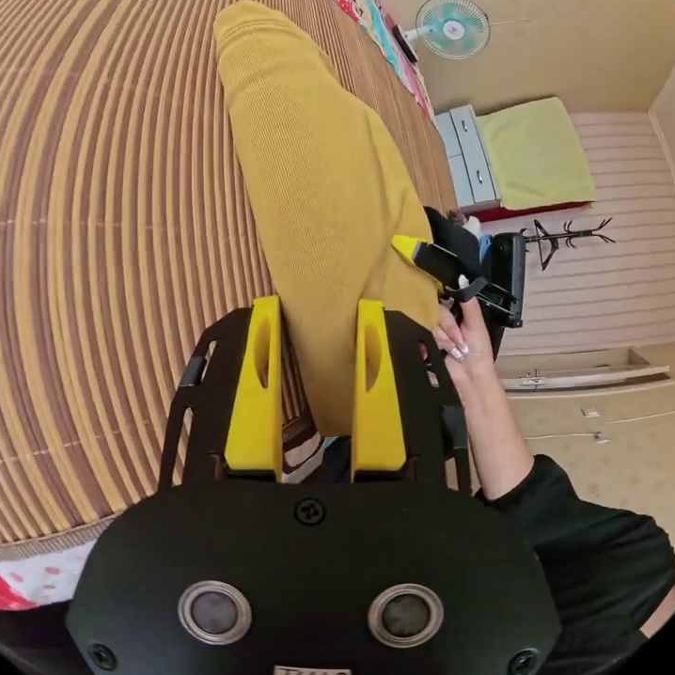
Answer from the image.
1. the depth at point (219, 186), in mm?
I'd say 138 mm.
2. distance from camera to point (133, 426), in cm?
10.4 cm or so.
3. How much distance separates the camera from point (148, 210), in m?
Depth: 0.104 m.
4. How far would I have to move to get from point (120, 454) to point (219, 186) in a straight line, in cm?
Around 16.2 cm.
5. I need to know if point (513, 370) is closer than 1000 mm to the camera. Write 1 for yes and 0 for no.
0
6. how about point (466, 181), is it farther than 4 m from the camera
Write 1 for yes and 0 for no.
0
